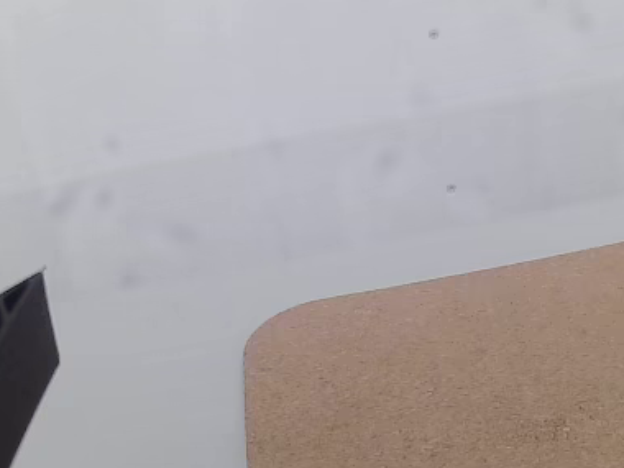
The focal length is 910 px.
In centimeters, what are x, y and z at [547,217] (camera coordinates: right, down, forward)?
(13.2, -0.9, 49.9)

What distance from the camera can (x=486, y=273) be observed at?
0.463 metres

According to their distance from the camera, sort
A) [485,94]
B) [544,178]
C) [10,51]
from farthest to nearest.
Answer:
[544,178], [485,94], [10,51]

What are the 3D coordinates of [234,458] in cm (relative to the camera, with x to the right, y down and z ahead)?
(-3.5, 9.9, 38.8)

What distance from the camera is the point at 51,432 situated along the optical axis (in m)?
0.417

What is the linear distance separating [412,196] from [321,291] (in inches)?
13.80

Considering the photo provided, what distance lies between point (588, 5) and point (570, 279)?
0.360 m

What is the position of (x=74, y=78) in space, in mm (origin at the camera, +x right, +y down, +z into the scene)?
(-199, -128, 722)

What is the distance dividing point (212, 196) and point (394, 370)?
41.4 centimetres

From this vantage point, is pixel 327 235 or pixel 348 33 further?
pixel 327 235

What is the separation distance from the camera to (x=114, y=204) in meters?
0.794

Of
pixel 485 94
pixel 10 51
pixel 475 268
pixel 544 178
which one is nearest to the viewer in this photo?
pixel 475 268

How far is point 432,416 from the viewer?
38.6 cm

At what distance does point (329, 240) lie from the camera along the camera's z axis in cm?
83.1

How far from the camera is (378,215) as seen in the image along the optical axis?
32.31 inches

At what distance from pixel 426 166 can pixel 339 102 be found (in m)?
0.101

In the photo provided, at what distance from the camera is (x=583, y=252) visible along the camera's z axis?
0.464 meters

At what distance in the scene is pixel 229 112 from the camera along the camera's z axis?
75.2cm

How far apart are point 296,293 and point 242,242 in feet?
1.155

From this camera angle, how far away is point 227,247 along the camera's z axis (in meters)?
0.828

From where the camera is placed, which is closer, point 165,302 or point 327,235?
point 165,302

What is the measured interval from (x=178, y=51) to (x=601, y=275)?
1.349 ft

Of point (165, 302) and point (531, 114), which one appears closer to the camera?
point (165, 302)
